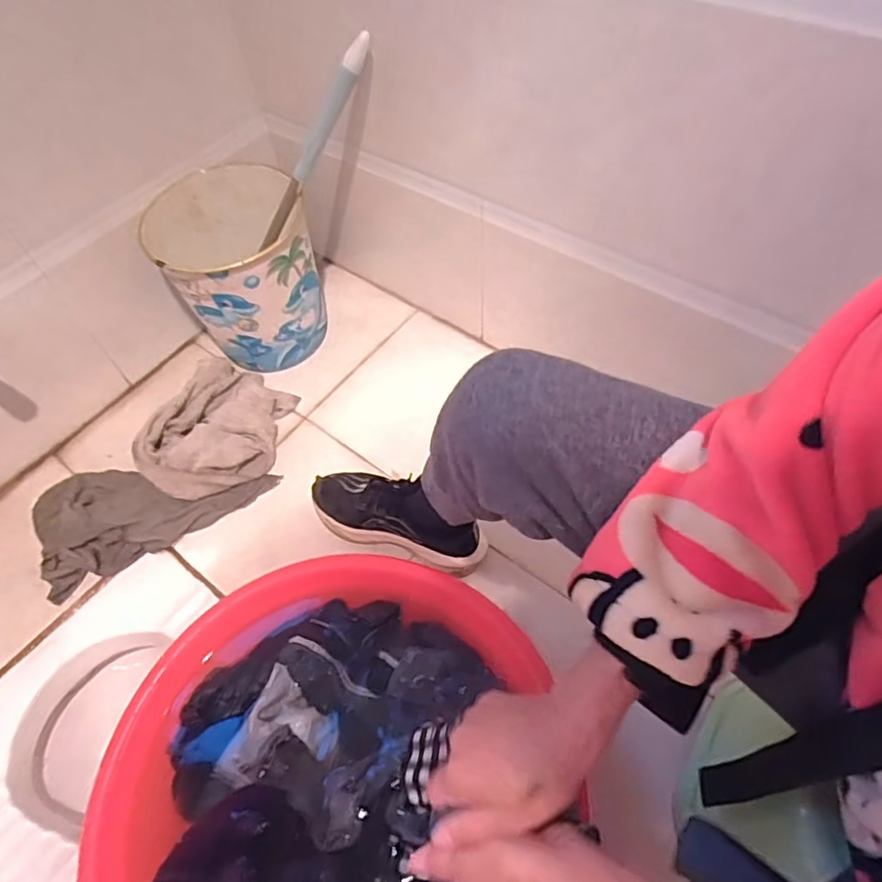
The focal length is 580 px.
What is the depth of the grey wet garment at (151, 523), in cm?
92.6
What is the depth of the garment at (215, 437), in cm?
96.6
